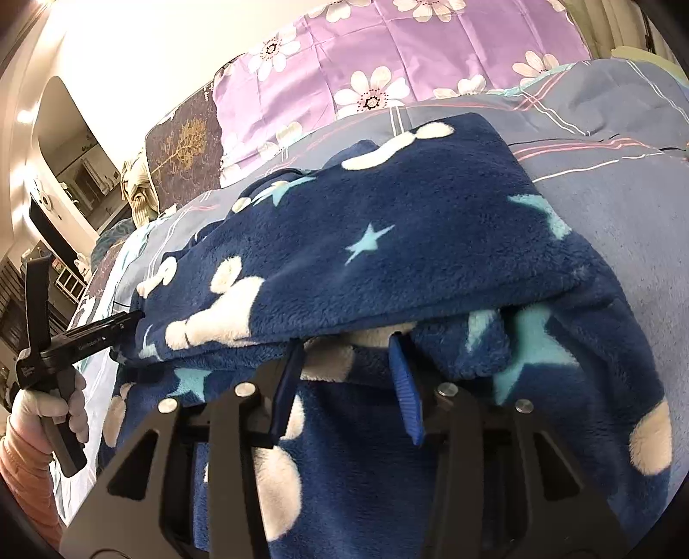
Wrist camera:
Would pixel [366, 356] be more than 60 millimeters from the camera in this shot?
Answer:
Yes
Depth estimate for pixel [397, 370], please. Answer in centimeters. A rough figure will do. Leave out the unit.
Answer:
9
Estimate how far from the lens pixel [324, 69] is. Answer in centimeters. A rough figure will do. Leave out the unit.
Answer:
67
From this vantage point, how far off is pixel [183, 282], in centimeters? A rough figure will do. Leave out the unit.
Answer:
21
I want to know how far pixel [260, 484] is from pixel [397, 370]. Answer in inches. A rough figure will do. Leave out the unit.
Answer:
3
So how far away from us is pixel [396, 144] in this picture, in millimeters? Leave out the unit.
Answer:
168
